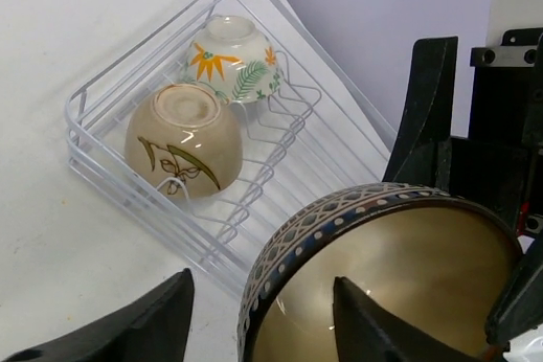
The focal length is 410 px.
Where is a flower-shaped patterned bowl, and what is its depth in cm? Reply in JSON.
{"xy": [232, 60], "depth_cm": 43.2}
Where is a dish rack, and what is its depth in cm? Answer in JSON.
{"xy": [309, 149], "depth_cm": 61.0}
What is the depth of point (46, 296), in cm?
35.7
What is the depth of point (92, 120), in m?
0.418
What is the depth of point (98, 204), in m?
0.405
